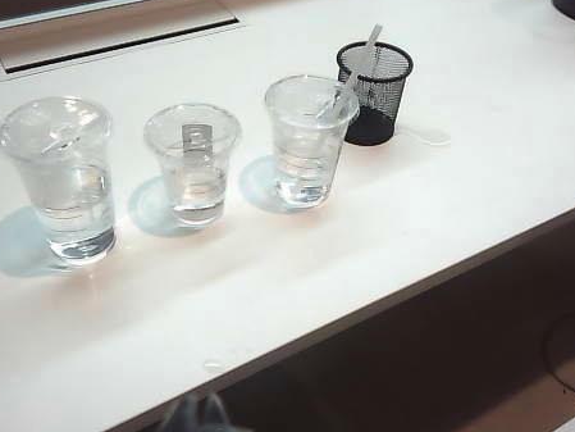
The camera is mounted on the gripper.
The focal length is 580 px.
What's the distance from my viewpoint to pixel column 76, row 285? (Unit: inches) Looks like 22.0 inches.
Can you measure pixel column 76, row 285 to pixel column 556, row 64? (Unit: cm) About 77.5 centimetres, straight-line.
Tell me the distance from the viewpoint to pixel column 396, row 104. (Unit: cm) It's 70.8 centimetres away.
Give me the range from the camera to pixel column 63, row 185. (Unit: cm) Roughly 49.5 centimetres from the viewpoint.
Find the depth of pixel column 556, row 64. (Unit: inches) Close to 36.0 inches.
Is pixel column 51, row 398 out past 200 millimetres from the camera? yep
